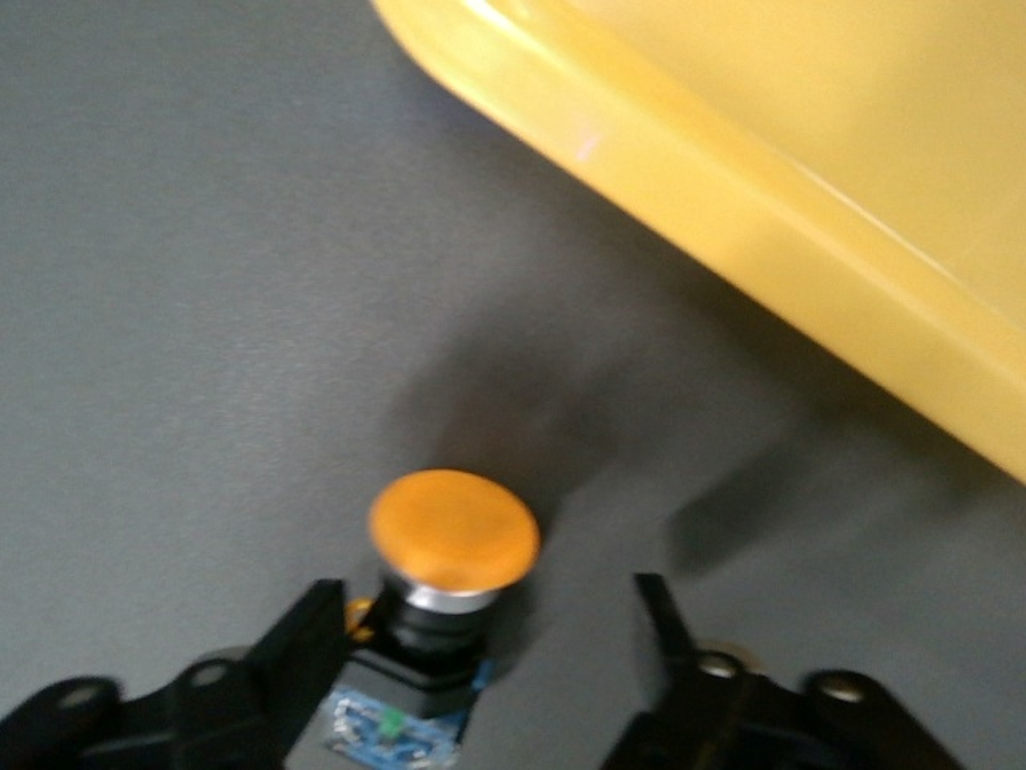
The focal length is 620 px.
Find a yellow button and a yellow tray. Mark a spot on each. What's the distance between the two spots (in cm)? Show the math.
Yellow button: pixel (454, 530), depth ≈ 14.1 cm
Yellow tray: pixel (828, 151), depth ≈ 12.7 cm
Difference in the image plane ≈ 11.2 cm
Depth difference = 14.1 - 12.7 = 1.4 cm
Straight-line distance = √(difference in the image plane² + depth difference²) = √(11.2² + 1.4²) = 11.3 cm
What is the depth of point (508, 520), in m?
0.147
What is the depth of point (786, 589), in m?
0.162
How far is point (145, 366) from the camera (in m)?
0.155
